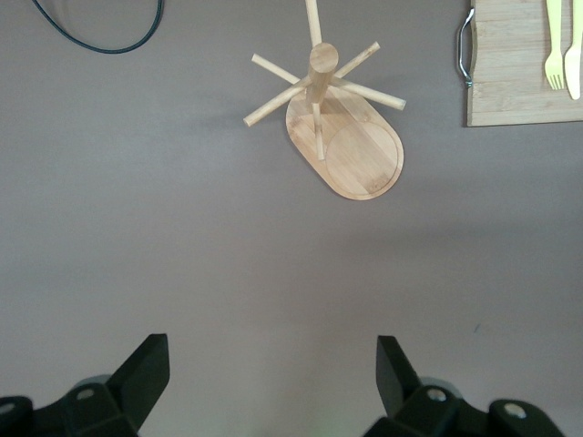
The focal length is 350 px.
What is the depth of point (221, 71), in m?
0.57
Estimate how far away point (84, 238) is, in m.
0.62
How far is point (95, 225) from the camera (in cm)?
61.7
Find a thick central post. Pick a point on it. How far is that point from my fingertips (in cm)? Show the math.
Where the fingertips would meet: at (272, 355), depth ≈ 16.4 cm
Thick central post: at (324, 55), depth ≈ 29.2 cm
Ahead = object depth - fingertip depth = 29.2 - 16.4 = 12.8 cm
Right of the fingertips ≈ 3.6 cm
Down from the fingertips ≈ -20.1 cm
Total distance = √(ahead² + right² + down²) = √(12.8² + 3.6² + (-20.1)²) = 24.1 cm
